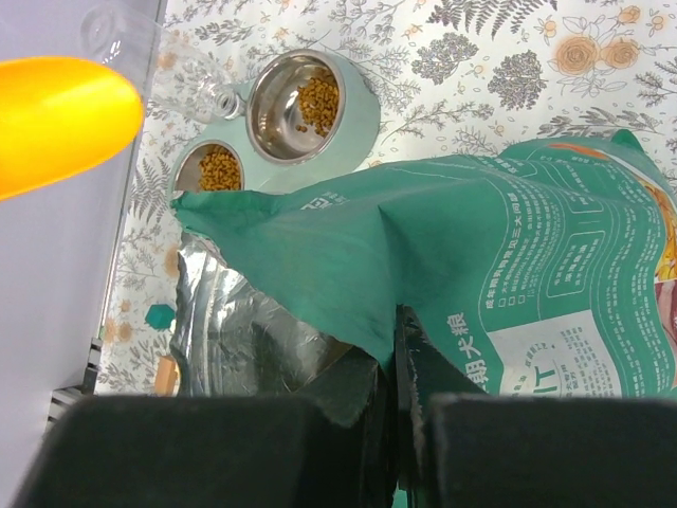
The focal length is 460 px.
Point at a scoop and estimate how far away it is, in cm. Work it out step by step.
Location: (44, 111)
Opposite edges: (20, 59), (49, 183)
Apparent size = √((49 - 20)² + (183 - 59)²) = 127 px
True size ≈ 6.1 cm
Distance from the camera = focal length × true size / apparent size = 460 × 6.1 / 127 = 22.1 cm
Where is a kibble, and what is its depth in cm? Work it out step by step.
Location: (318, 94)
Opposite edges: (316, 132), (320, 72)
Apparent size = √((320 - 316)² + (132 - 72)²) = 60 px
True size ≈ 7.0 cm
Distance from the camera = focal length × true size / apparent size = 460 × 7.0 / 60 = 53.7 cm
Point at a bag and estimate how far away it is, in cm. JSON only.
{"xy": [531, 243], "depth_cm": 16.7}
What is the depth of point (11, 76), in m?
0.222
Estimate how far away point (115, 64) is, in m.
0.411
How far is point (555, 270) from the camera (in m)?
0.175
